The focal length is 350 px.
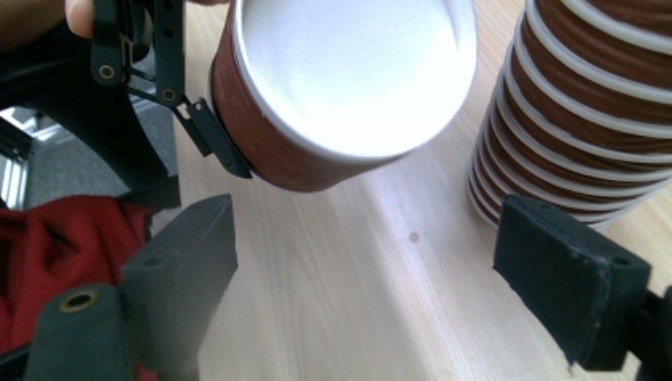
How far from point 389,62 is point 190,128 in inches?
3.68

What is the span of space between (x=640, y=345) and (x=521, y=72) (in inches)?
4.32

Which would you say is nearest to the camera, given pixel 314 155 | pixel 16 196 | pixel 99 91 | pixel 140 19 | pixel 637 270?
pixel 637 270

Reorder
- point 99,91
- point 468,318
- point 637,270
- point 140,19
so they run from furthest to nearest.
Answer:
point 99,91 → point 468,318 → point 140,19 → point 637,270

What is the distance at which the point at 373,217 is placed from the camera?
0.769 feet

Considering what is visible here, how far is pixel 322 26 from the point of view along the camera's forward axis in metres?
0.09

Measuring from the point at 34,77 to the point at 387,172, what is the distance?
1.106ft

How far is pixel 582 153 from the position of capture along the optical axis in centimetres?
13.5

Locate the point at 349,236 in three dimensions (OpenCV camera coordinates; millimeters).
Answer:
(9, 31, 231)

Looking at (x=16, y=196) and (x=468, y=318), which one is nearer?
(x=468, y=318)

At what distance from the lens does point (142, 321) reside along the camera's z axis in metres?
0.06

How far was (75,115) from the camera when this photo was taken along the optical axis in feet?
1.22

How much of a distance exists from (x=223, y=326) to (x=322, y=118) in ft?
0.58

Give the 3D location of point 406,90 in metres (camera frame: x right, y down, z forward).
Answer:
(0.019, -0.026, 0.091)

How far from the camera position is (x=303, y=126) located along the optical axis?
8.2 centimetres

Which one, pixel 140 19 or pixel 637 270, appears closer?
pixel 637 270

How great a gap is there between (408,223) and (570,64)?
0.445ft

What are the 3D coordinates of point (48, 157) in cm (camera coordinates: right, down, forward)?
(-103.6, -12.0, 123.5)

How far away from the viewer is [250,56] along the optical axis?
0.08 m

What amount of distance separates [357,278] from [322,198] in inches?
2.43

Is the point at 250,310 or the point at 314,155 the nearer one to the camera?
the point at 314,155

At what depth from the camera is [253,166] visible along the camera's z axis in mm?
146

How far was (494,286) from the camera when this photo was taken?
20.3 centimetres
